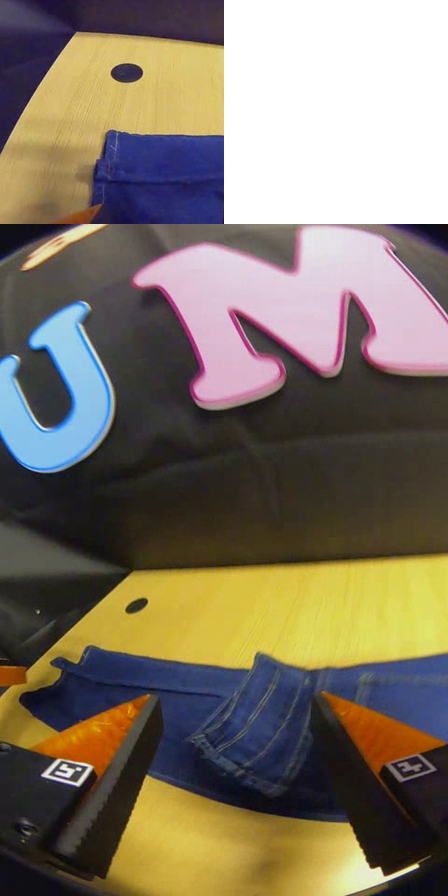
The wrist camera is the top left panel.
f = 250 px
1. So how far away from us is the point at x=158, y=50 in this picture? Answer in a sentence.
The distance between the lens and the point at x=158, y=50 is 453 mm.
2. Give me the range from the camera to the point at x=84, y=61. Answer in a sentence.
Relative to the camera, the point at x=84, y=61 sits at a depth of 442 mm.
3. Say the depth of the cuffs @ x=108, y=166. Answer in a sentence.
The range from the camera to the cuffs @ x=108, y=166 is 286 mm.
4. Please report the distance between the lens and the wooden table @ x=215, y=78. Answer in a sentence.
The distance from the camera to the wooden table @ x=215, y=78 is 394 mm.
